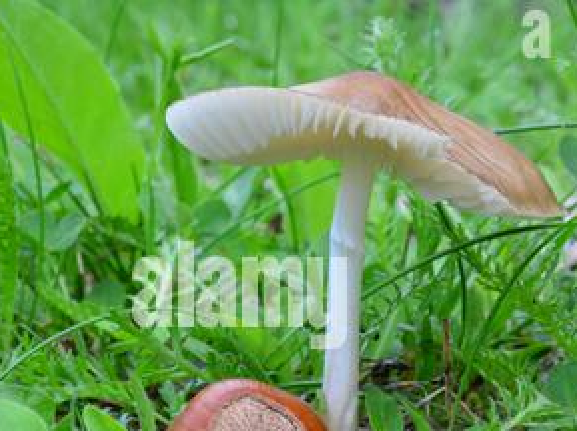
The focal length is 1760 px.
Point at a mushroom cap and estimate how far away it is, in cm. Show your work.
Location: (374, 132)
Endpoints: (174, 104), (550, 188)
Span in the image = √((550 - 174)² + (188 - 104)²) = 385 px
True span ≈ 4.3 cm
Depth = focal length · true span / span in the image = 1760 · 4.3 / 385 = 19.7 cm
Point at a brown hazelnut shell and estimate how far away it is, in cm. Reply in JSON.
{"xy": [204, 424], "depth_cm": 19.8}
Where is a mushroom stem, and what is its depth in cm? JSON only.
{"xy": [348, 302], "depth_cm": 21.3}
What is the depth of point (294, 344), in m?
0.228
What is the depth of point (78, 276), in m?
0.260
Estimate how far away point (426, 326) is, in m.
0.229
